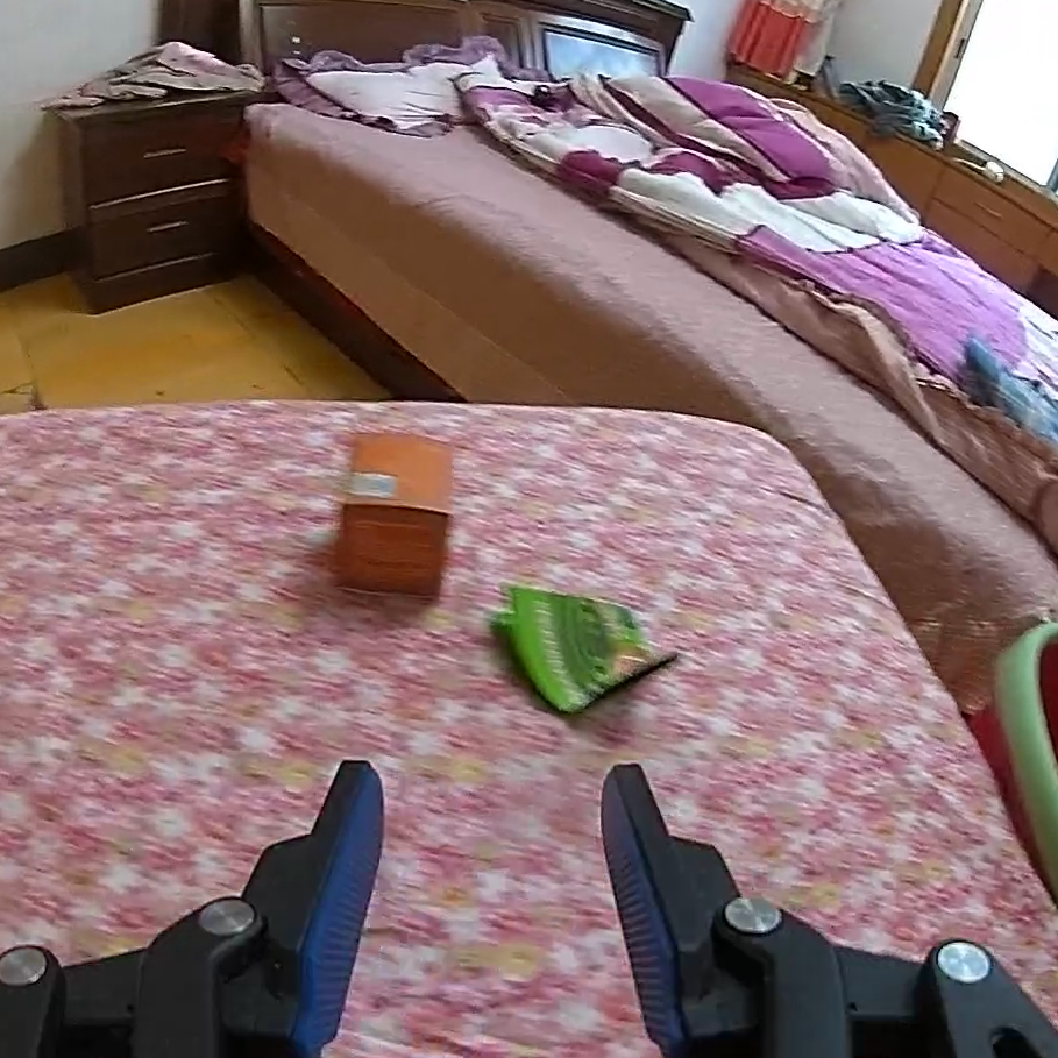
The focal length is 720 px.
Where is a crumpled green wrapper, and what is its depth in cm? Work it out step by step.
Position in the image: (575, 647)
Edges: (519, 586), (620, 687)
Apparent size = sqrt((620 - 519)**2 + (687 - 586)**2) = 143 px
Physical size ~ 5.8 cm
Distance from the camera = focal length * physical size / apparent size = 720 * 5.8 / 143 = 29.2 cm
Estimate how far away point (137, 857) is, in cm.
20.1
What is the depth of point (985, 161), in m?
2.218
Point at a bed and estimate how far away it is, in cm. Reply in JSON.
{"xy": [568, 272], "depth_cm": 92.1}
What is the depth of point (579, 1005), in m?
0.198
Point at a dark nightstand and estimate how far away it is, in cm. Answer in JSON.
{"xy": [155, 200], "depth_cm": 135.1}
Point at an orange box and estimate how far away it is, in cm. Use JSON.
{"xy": [398, 515], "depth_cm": 26.5}
